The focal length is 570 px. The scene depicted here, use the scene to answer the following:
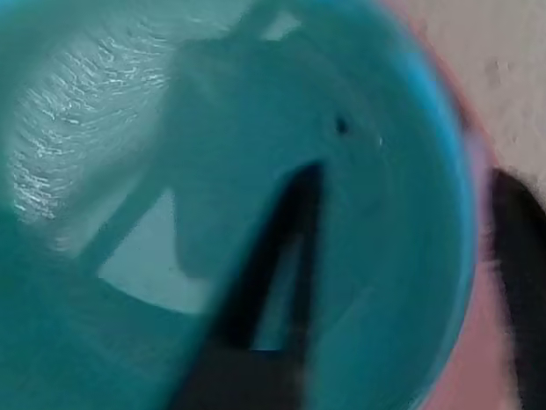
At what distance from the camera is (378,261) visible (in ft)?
0.51

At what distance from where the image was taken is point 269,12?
149mm

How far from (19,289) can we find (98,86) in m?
0.06

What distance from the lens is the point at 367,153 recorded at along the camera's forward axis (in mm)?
152

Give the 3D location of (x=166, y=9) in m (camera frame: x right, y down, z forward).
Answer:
(-0.027, -0.051, 0.154)

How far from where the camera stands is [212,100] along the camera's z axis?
164 millimetres

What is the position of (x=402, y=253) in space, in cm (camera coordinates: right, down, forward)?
(3.4, 1.3, 14.8)

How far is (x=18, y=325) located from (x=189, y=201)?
0.06 m

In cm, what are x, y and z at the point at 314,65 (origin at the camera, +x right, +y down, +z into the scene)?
(1.1, -3.7, 15.1)

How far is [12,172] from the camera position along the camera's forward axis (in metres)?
0.18

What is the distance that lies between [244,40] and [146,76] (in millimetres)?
30

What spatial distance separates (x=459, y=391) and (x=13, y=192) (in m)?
0.14

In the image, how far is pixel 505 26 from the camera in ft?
0.47

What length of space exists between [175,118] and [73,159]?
0.109ft

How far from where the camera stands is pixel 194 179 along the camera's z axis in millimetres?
171

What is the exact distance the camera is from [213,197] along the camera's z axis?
0.17 m

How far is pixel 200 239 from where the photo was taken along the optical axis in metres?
0.17

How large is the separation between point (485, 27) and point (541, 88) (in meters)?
0.02
